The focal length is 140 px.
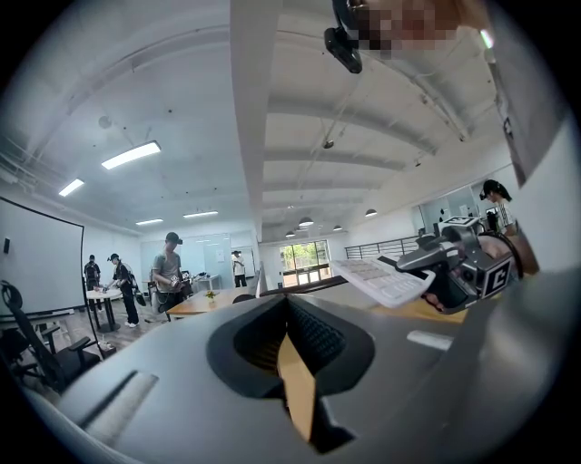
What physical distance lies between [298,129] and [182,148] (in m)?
2.547

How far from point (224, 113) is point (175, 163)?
5.984 ft

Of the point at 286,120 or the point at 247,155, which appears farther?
the point at 286,120

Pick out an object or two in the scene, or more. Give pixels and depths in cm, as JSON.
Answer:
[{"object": "calculator", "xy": [382, 279], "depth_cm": 16.6}]

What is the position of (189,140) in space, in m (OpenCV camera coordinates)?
(-2.053, -1.859, 2.143)

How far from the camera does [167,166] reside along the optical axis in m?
2.542

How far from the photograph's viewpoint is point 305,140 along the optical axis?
2.943m

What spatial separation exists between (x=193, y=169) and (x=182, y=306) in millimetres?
3302

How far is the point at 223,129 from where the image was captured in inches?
85.28

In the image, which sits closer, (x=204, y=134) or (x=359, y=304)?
(x=359, y=304)

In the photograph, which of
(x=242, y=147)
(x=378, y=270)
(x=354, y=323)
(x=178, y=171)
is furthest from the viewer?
(x=178, y=171)

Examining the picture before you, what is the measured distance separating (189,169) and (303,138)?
300.8 cm

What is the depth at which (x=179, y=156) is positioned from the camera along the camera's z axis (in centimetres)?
241.1

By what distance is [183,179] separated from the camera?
127.08 inches

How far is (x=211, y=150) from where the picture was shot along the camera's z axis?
8.519ft

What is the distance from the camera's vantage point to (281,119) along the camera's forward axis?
2.237 metres

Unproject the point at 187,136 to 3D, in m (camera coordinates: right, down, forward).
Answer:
(-2.016, -1.884, 2.020)

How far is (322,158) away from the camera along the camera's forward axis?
3435 mm
